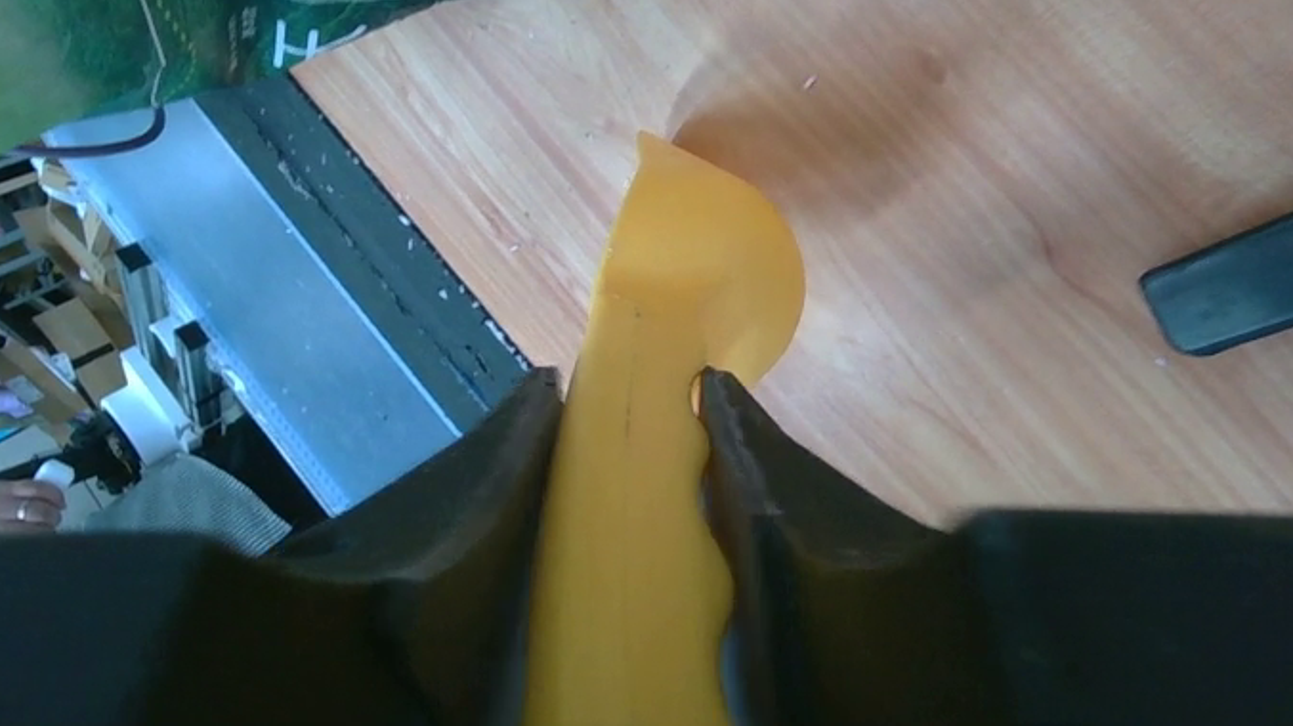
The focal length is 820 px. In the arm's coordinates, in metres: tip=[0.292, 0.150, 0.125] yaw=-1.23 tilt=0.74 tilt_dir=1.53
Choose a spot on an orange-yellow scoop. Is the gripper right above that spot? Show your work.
Orange-yellow scoop: pixel (699, 283)
Going straight down, the gripper lands at: (740, 275)
Offset right in the picture ~ 0.002 m
Offset up in the picture ~ 0.008 m
Picture right, in the arm's axes = (cos(yaw), sin(yaw)) = (cos(-1.23), sin(-1.23)) = (0.334, -0.942)
Picture up, in the arm's axes = (-sin(yaw), cos(yaw)) = (0.942, 0.334)
Move = offset right * picture right + offset up * picture up = 0.002 * (0.334, -0.942) + 0.008 * (0.942, 0.334) = (0.008, 0.001) m
Target = tip + move = (0.292, 0.150) + (0.008, 0.001) = (0.300, 0.151) m
Length of the move = sqrt(0.008**2 + 0.001**2) = 0.008 m
Lined up (within 0.02 m)? 0.008 < 0.02, so yes
